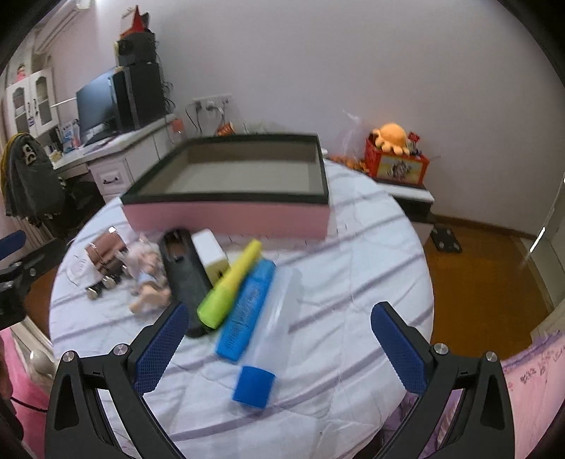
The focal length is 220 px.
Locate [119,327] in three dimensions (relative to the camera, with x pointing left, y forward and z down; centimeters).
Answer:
(16.3, 16.6, 8.8)

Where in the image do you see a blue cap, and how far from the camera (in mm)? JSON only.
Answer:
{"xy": [255, 387], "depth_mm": 126}

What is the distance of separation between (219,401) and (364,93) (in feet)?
4.23

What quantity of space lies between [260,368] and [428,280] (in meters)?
0.20

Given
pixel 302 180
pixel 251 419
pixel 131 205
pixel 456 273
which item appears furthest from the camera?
pixel 456 273

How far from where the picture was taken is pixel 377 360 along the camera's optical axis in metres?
0.14

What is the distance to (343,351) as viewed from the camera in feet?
0.51

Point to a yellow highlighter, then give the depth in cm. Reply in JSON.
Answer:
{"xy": [229, 286], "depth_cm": 17.8}

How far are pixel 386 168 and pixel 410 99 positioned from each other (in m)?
0.48

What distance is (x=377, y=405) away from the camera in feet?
0.38

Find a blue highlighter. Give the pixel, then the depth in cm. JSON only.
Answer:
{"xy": [248, 308], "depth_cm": 17.8}

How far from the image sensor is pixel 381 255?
0.23 meters

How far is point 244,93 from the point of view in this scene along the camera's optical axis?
38.69 inches

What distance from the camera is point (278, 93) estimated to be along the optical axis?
0.97 m

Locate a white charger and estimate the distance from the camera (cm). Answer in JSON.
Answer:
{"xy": [210, 256], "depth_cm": 19.3}

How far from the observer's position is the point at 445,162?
1.04 metres

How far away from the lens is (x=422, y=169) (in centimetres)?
91.4

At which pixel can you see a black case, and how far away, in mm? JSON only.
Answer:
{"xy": [183, 275], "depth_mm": 206}

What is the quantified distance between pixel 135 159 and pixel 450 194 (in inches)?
77.00

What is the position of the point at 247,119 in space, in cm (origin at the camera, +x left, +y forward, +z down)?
(17.5, 108.9, -69.3)

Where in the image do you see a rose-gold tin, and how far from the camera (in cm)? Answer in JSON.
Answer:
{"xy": [105, 256], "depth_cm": 20.5}

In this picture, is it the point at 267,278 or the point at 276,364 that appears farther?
the point at 267,278

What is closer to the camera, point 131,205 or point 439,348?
point 439,348
